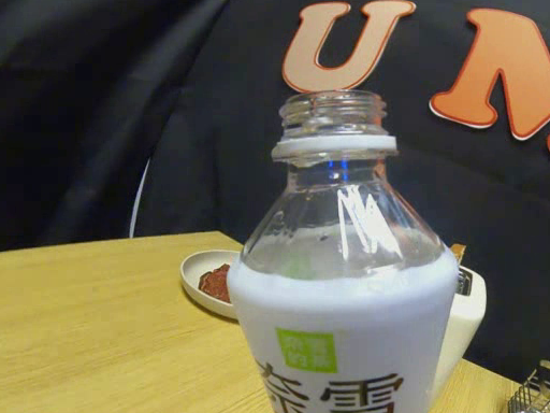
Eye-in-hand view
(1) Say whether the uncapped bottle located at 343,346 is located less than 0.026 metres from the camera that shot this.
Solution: Nope
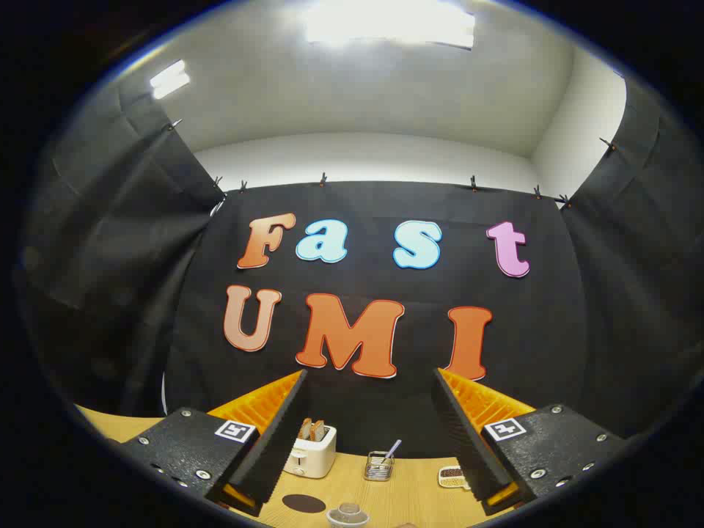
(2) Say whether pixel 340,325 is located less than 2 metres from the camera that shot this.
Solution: Yep
